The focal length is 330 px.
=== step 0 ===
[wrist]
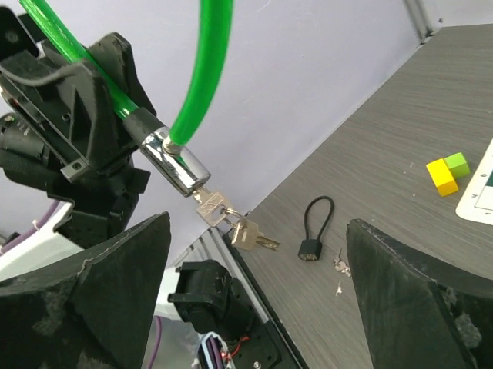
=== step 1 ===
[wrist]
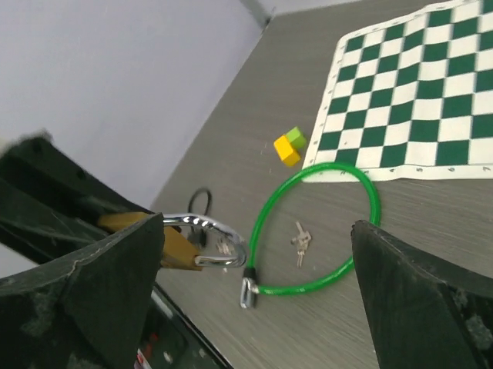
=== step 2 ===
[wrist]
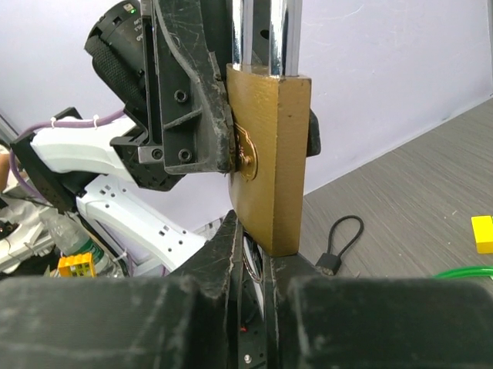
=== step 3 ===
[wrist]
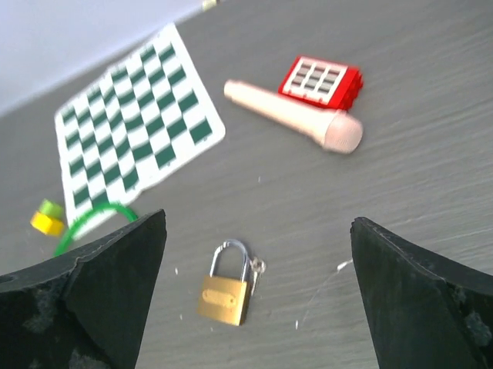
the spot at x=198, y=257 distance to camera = 46.5 centimeters
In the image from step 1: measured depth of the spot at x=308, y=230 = 49.0 centimeters
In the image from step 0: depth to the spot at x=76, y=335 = 7.8 centimeters
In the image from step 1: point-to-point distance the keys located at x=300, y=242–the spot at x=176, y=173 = 41.2 centimeters
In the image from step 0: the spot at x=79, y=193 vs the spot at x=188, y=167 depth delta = 14.6 centimeters
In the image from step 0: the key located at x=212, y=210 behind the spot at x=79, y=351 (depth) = 11.6 centimeters
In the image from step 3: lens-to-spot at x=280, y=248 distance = 41.7 centimeters
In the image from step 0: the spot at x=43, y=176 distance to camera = 31.5 centimeters
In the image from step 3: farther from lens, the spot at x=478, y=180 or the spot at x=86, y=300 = The spot at x=478, y=180
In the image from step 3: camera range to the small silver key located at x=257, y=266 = 42.2 centimeters
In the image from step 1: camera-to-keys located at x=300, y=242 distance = 48.4 centimeters
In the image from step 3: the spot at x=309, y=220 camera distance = 41.4 centimeters
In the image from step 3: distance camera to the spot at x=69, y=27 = 71.1 centimeters
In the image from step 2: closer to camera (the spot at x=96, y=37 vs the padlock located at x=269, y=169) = The padlock located at x=269, y=169
